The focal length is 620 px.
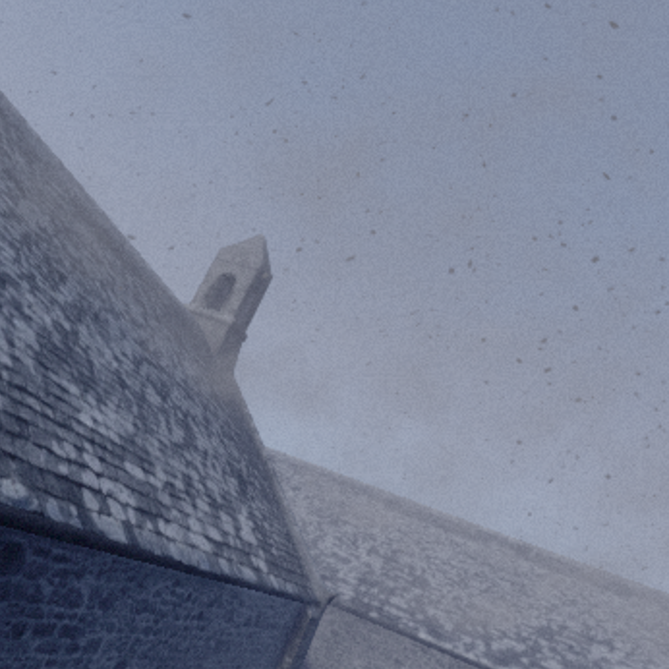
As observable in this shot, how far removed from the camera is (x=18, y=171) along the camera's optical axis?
37.0 ft

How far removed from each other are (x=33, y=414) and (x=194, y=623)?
5.27 m

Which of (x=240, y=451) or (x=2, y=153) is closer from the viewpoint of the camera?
(x=2, y=153)

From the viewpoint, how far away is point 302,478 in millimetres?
33399

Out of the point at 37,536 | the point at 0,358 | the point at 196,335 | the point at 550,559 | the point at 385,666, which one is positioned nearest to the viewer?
the point at 37,536

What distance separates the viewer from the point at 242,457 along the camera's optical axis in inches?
653

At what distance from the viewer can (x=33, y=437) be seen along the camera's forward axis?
695 cm

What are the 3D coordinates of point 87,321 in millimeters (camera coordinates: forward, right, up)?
(10417, -3956, 123)

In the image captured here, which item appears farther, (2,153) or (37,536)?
(2,153)

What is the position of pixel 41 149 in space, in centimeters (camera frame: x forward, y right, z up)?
(1325, -579, 358)

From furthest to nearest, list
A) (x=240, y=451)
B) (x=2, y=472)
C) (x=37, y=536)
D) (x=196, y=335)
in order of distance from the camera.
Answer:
(x=196, y=335)
(x=240, y=451)
(x=37, y=536)
(x=2, y=472)

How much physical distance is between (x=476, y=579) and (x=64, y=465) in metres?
24.6

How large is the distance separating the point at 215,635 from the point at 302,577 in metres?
5.39

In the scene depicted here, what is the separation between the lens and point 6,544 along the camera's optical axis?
615 centimetres

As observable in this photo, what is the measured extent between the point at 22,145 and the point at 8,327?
601 cm

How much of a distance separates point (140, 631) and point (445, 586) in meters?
20.7

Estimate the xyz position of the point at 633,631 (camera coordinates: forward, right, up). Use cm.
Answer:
(2536, 1326, -1322)

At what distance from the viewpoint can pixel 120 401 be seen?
1004cm

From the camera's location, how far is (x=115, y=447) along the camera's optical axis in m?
8.90

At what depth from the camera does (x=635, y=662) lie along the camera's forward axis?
23564 millimetres

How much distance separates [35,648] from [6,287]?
4392 mm

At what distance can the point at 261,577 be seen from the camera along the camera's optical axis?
12636mm
